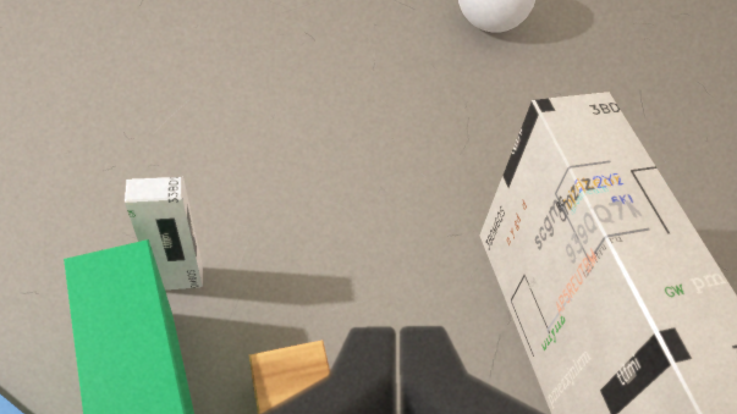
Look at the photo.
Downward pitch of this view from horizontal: 53 degrees
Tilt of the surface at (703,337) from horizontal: 0 degrees
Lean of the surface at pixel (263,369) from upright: 90 degrees
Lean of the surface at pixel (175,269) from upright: 0 degrees
